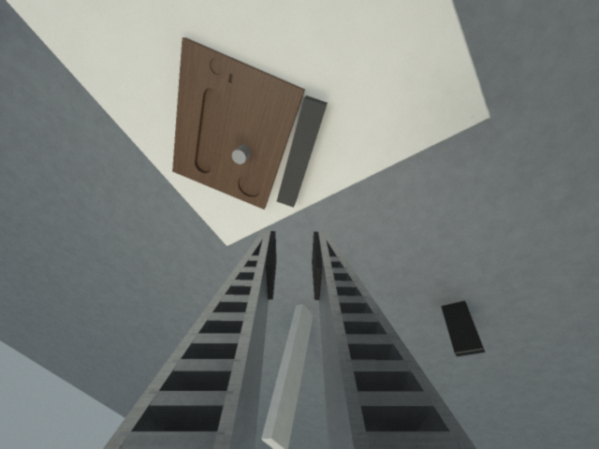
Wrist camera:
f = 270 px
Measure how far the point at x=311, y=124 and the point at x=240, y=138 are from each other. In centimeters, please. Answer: 12.0
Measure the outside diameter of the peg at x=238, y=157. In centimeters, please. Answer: 2.2
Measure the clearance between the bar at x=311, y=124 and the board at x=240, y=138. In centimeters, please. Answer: 0.5
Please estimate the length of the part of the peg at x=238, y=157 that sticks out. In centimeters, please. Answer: 2.7
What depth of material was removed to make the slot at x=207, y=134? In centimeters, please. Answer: 0.9
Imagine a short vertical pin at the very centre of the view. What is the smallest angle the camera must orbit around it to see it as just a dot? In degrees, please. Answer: 35
